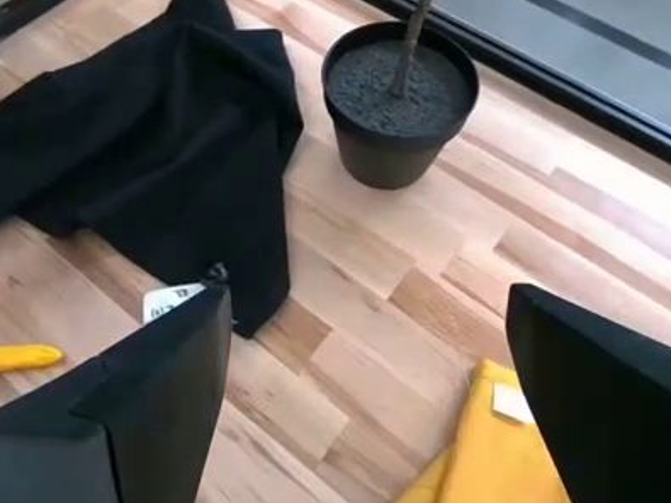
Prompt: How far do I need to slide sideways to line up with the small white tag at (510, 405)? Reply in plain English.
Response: Just about 119 millimetres to the right.

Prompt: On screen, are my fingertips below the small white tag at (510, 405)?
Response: No.

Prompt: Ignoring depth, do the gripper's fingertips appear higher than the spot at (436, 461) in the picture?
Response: Yes.

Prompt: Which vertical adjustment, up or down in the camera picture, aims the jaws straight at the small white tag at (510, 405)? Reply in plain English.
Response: The gripper should go down.

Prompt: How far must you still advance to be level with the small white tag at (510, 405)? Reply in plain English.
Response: 214 millimetres along the approach axis.

